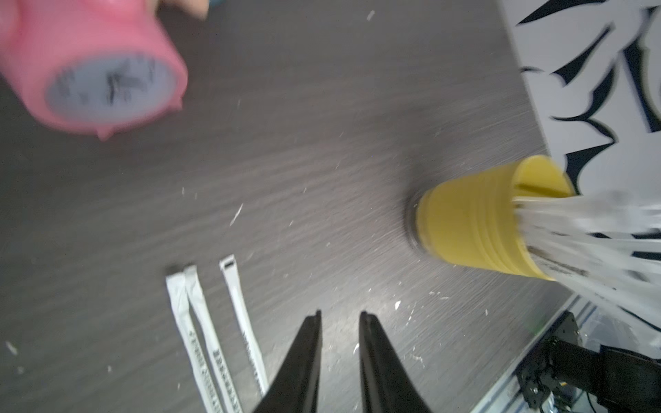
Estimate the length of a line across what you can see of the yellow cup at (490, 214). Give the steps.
Real size ≈ 10.7 cm
Opposite edges: (481, 267), (500, 166)
Size in the image = √((500 - 481)² + (267 - 166)²) = 103 px
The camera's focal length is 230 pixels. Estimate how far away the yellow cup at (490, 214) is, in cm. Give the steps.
Distance from the camera = focal length × real size / size in the image = 230 × 10.7 / 103 = 23.9 cm
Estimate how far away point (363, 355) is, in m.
0.078
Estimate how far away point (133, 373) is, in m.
0.204
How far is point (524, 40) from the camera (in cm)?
58.3
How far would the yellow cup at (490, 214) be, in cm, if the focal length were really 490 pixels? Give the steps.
Distance from the camera = focal length × real size / size in the image = 490 × 10.7 / 103 = 50.9 cm
